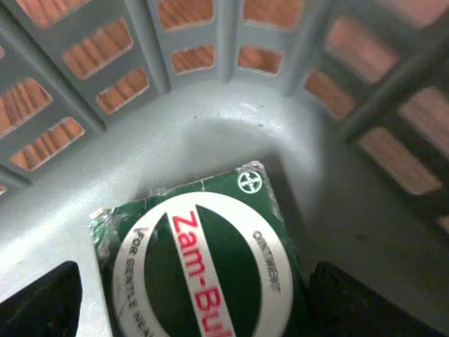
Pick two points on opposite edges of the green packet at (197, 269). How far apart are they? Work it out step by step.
Real span ≈ 5.7 cm
Edge pixels: (104, 291), (295, 248)
Span in the image = sqrt((295 - 104)^2 + (291 - 248)^2) = 196 px
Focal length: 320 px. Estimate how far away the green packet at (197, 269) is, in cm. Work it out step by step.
Depth = focal length * real span / span in the image = 320 * 5.7 / 196 = 9.3 cm
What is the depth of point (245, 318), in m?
0.087
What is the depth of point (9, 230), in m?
0.125
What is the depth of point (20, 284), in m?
0.122
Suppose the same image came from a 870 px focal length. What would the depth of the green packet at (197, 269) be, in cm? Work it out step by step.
Depth = focal length * real span / span in the image = 870 * 5.7 / 196 = 25.3 cm
